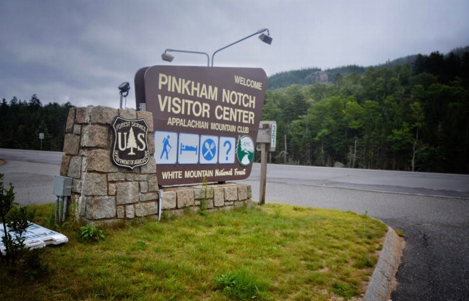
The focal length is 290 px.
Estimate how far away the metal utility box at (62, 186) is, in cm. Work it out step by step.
Edge pixels: (61, 175), (61, 196)
Actual size: about 31.9 cm
Size in the image = 196 - 175 = 21 px
Depth = focal length * actual size / size in the image = 290 * 31.9 / 21 = 440.5 cm
